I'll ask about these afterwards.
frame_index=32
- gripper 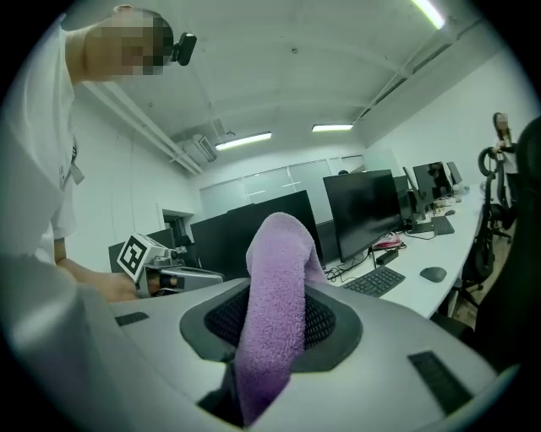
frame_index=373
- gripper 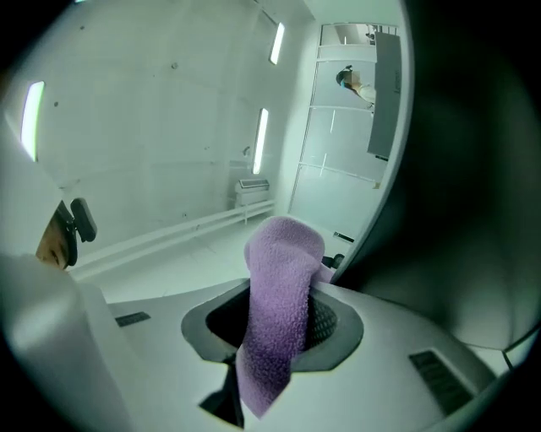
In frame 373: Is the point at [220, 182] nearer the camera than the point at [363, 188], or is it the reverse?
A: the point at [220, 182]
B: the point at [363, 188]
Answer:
B
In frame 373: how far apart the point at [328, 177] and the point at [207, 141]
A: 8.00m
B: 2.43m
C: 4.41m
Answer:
B
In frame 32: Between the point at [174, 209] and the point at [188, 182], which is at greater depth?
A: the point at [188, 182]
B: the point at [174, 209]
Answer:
A
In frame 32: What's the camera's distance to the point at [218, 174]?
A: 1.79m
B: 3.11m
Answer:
B
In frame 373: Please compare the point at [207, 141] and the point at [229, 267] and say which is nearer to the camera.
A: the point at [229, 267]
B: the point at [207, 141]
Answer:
A
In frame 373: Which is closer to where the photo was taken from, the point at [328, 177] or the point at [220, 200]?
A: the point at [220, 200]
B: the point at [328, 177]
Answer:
B
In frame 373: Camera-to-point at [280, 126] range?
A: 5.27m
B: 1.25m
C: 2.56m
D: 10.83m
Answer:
C
